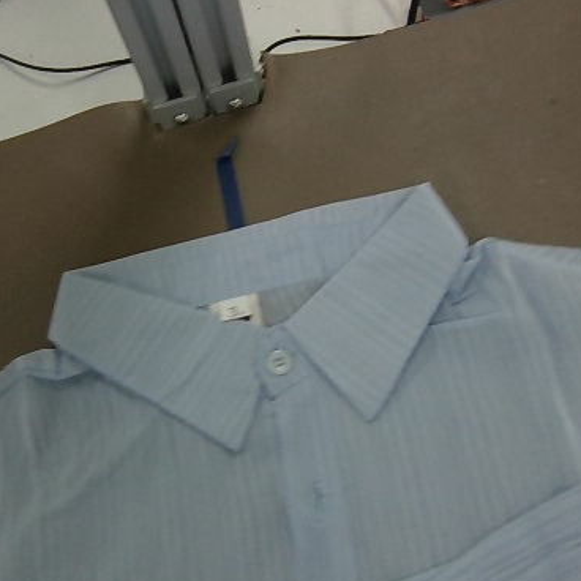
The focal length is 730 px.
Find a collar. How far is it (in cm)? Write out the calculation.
Position in the image: (384, 253)
Edges: (97, 372), (448, 288)
Apparent span = √((448 − 97)² + (372 − 288)²) = 361 px
True span ≈ 18.4 cm
Depth = focal length × true span / apparent span = 730 × 18.4 / 361 = 37.2 cm
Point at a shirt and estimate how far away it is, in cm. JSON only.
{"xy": [177, 474], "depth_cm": 35.1}
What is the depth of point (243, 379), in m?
0.365
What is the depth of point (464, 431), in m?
0.338
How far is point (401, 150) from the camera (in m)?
0.407
